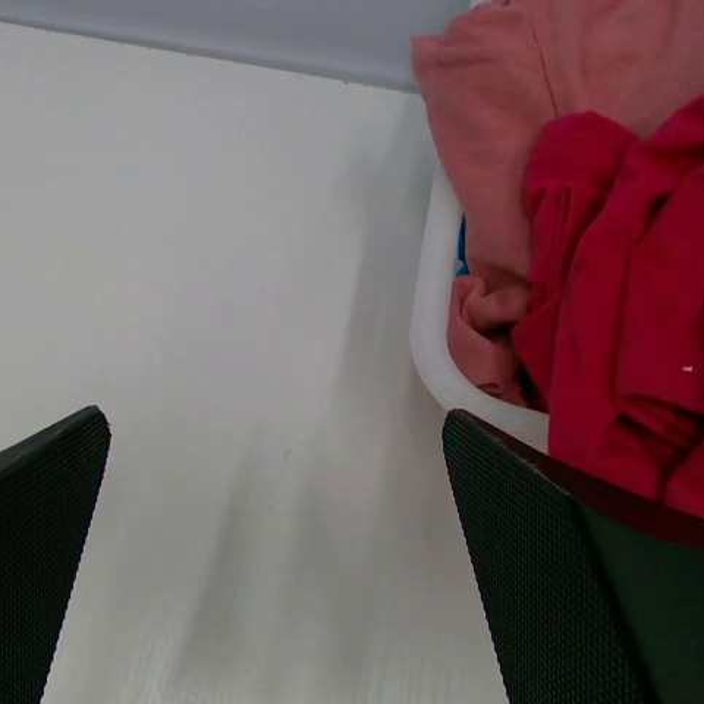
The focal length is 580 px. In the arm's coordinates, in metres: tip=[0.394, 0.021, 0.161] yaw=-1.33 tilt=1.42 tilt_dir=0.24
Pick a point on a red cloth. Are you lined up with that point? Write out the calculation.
Red cloth: at (629, 341)
Going straight down, the gripper lands at: (274, 548)
Gap right in the picture ≈ 0.101 m
Gap up in the picture ≈ 0.024 m
Picture right, in the arm's axes = (cos(yaw), sin(yaw)) = (cos(-1.33), sin(-1.33)) = (0.238, -0.971)
Picture up, in the arm's axes = (-sin(yaw), cos(yaw)) = (0.971, 0.238)
Move = gap right · picture right + gap up · picture up = 0.101 · (0.238, -0.971) + 0.024 · (0.971, 0.238) = (0.047, -0.092) m
Target = tip + move = (0.394, 0.021) + (0.047, -0.092) = (0.441, -0.071) m
Length of the move = √(0.047² + (-0.092)²) = 0.103 m
Lined up (within 0.02 m)? 0.103 ≥ 0.02, so no
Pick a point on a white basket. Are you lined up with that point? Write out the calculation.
White basket: at (445, 380)
Going straight down, the gripper lands at: (274, 548)
Gap right in the picture ≈ 0.061 m
Gap up in the picture ≈ 0.035 m
Picture right, in the arm's axes = (cos(yaw), sin(yaw)) = (cos(-1.33), sin(-1.33)) = (0.238, -0.971)
Picture up, in the arm's axes = (-sin(yaw), cos(yaw)) = (0.971, 0.238)
Move = gap right · picture right + gap up · picture up = 0.061 · (0.238, -0.971) + 0.035 · (0.971, 0.238) = (0.049, -0.051) m
Target = tip + move = (0.394, 0.021) + (0.049, -0.051) = (0.443, -0.030) m
Length of the move = √(0.049² + (-0.051)²) = 0.071 m
Lined up (within 0.02 m)? 0.071 ≥ 0.02, so no
